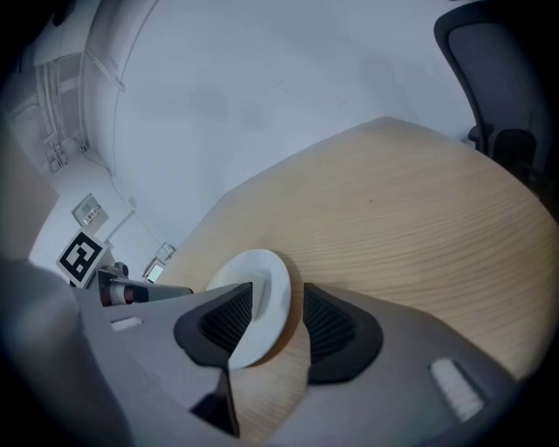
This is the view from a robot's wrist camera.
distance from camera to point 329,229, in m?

About 0.160 m.

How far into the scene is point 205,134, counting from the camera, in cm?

About 58.3 cm.

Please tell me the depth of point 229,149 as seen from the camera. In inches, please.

About 24.6 in.

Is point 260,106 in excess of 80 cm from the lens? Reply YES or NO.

NO.

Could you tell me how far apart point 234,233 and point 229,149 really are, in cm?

About 53.2 cm.

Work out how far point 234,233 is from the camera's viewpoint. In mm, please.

About 314 mm.

